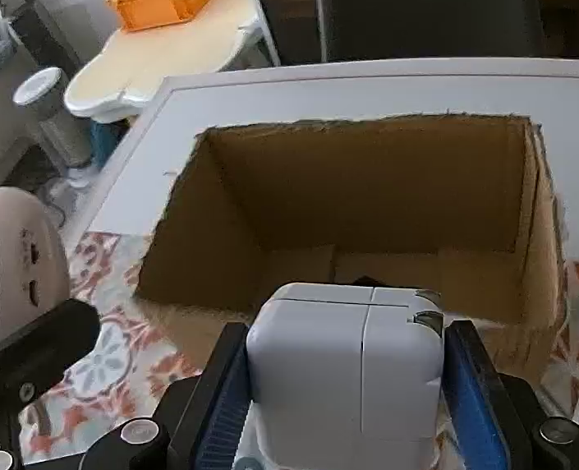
1. Point (505, 5) is how far from the white cube-shaped charger at (349, 381)?
approximately 0.864 m
2. how far point (219, 459) from point (120, 159)
approximately 0.617 m
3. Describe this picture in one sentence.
A gripper with blue pads holds a white, rounded block-shaped object in front of an open cardboard box on a white table with a floral-patterned covering.
4. Can you see whether the white cube-shaped charger at (349, 381) or point (505, 5) is farther from the camera?
point (505, 5)
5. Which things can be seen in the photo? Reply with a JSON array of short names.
["white rounded block-shaped object", "cardboard box", "white table", "floral-patterned covering", "cream-coloured stool or small table", "orange container", "pale rounded object at the left edge", "gripper"]
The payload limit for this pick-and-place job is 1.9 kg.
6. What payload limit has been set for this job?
The payload limit is 1.9 kg.
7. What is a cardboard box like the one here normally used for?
Storing or carrying things
